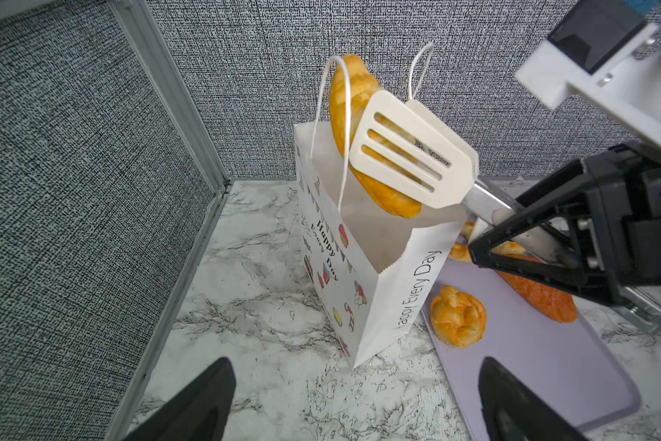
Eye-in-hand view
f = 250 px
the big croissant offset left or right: 0.03 metres right.
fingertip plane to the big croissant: 0.13 metres.
